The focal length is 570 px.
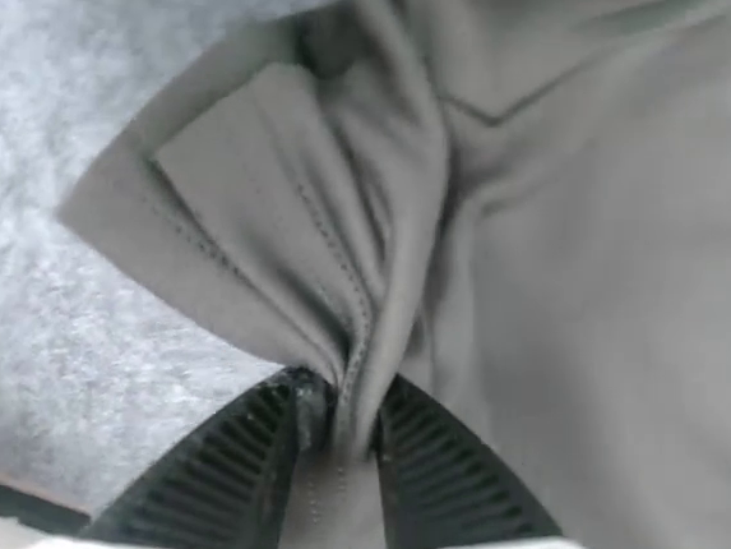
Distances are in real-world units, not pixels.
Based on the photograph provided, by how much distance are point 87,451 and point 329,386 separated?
0.307 feet

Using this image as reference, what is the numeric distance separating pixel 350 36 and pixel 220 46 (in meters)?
0.03

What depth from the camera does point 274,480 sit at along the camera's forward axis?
98 mm

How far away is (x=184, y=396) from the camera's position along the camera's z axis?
0.17 meters

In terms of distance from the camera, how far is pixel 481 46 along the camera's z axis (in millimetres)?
128

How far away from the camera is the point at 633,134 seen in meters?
0.14

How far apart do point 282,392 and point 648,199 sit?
101 mm

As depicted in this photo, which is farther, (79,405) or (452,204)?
(79,405)

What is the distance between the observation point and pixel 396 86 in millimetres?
129

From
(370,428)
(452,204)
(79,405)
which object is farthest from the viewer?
(79,405)

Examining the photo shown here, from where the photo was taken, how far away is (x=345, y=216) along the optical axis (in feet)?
0.43

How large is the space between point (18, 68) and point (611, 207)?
0.15 meters

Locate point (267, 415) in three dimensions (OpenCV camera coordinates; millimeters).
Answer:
(-19, 27, 110)

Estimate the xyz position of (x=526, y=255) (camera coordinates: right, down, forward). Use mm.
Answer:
(42, -5, 150)

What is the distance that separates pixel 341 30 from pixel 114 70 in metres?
0.05

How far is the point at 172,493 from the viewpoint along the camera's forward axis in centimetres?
8.7

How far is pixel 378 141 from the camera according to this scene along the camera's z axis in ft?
0.43

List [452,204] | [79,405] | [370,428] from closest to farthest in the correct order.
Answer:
[370,428] < [452,204] < [79,405]

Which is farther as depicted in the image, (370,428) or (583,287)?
(583,287)

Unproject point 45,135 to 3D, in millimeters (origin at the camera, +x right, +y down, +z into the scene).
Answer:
(-77, -33, 140)

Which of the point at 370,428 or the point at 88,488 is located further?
the point at 88,488

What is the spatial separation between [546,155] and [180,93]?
87mm

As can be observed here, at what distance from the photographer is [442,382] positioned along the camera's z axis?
161 millimetres
